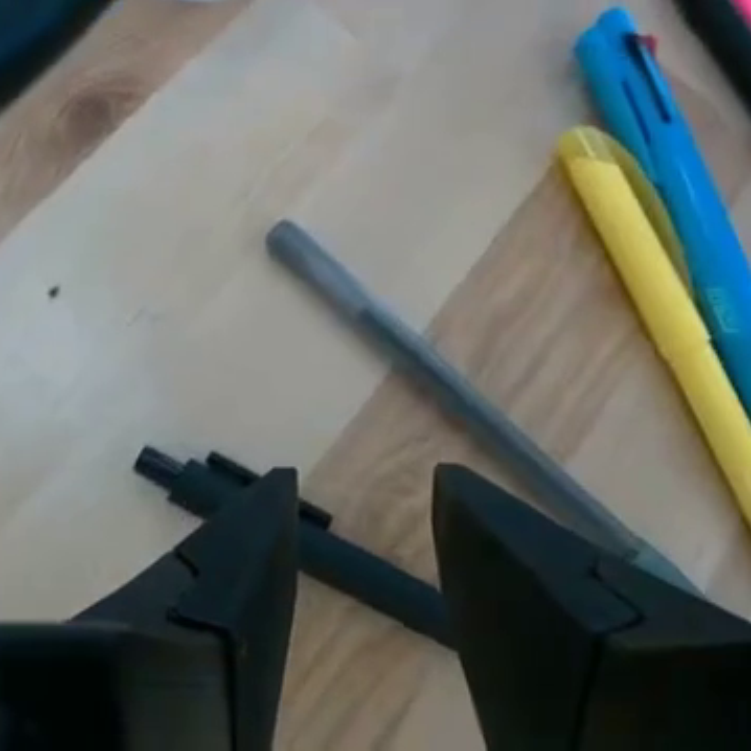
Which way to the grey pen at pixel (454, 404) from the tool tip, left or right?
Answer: Right
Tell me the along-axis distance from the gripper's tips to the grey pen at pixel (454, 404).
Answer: 5.1 centimeters
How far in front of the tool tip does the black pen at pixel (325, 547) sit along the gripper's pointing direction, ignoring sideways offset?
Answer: 2.7 centimeters
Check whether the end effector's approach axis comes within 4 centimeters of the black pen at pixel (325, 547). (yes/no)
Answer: Yes
